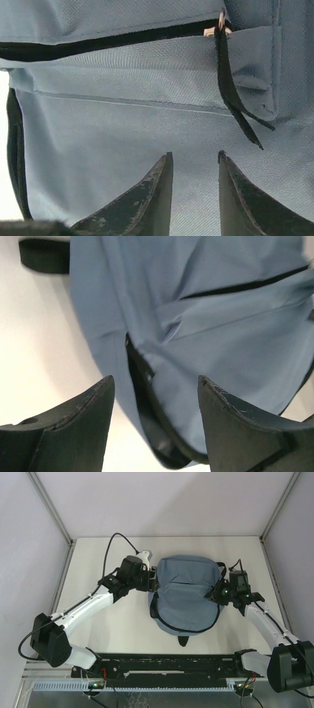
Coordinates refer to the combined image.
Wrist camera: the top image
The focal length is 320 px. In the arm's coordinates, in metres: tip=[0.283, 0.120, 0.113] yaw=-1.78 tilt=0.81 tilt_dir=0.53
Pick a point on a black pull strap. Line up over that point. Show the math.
Black pull strap: pixel (229, 87)
Going straight down, the gripper lands at: (217, 147)
Gap right in the image ≈ 0.013 m
Gap up in the image ≈ 0.034 m
Image right, in the arm's axes = (cos(yaw), sin(yaw)) = (cos(-1.78), sin(-1.78)) = (-0.208, -0.978)
Image up, in the arm's axes = (-sin(yaw), cos(yaw)) = (0.978, -0.208)
Move = gap right * image right + gap up * image up = 0.013 * (-0.208, -0.978) + 0.034 * (0.978, -0.208) = (0.031, -0.020) m
New position = tip + move = (0.283, 0.120) + (0.031, -0.020) = (0.314, 0.100) m
Length of the move = sqrt(0.031^2 + (-0.020)^2) = 0.037 m
Lined up before moving (within 0.02 m)? 0.037 >= 0.02, so no
